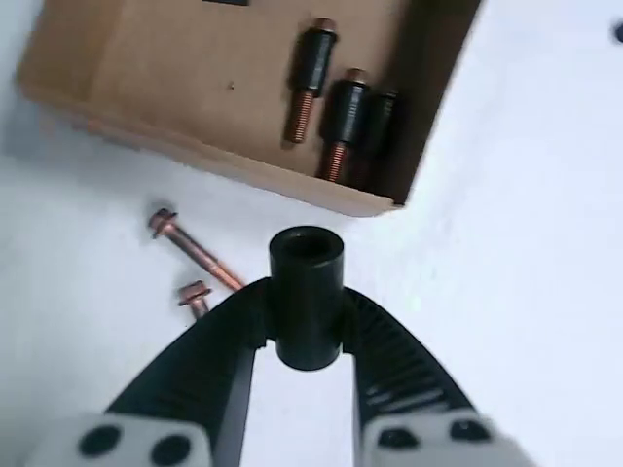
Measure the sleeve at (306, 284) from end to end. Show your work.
True size ≈ 4.4 cm
Edges: (306, 226), (306, 371)
Size in the image = 371 - 226 = 145 px
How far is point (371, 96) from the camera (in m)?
0.266
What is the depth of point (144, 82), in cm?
25.9
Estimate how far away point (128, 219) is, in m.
0.257
